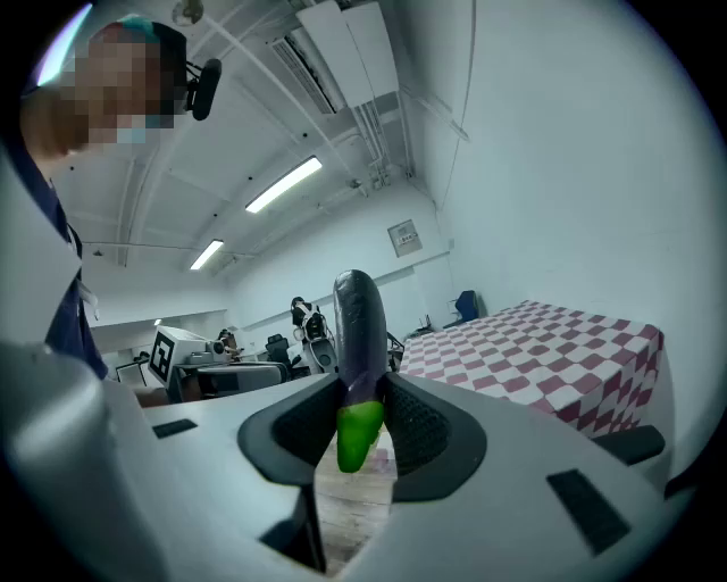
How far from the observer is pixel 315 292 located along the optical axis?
11.362 ft

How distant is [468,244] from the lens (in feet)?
6.348

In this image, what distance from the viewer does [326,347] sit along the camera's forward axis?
2371mm

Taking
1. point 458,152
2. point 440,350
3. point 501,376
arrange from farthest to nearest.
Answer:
point 458,152 → point 440,350 → point 501,376

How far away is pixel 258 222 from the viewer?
2995 mm

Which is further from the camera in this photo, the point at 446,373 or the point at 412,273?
the point at 412,273

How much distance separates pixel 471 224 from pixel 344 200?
94.81 inches

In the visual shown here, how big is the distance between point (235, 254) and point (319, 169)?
2730mm

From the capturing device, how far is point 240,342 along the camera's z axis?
4.359 m

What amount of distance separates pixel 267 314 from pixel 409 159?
4.410 metres

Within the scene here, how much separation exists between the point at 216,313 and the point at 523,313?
6373 mm

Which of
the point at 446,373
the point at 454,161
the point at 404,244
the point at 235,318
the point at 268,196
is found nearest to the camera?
the point at 446,373

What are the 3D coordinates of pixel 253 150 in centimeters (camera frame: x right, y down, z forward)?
(-144.2, -183.9, 166.4)

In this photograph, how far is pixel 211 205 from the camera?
7.164ft

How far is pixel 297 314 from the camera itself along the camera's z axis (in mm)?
2491

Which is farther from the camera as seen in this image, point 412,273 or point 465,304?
point 412,273

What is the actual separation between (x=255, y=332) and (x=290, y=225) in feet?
9.750

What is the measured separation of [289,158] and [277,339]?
3.510m

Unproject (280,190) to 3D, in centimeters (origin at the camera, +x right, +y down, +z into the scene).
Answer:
(-107.2, -128.2, 190.9)

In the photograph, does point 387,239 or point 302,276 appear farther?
point 302,276

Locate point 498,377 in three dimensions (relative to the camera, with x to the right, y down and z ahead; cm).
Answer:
(47.1, 30.8, 46.9)

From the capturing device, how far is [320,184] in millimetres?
2679

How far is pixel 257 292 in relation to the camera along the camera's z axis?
12.943 feet
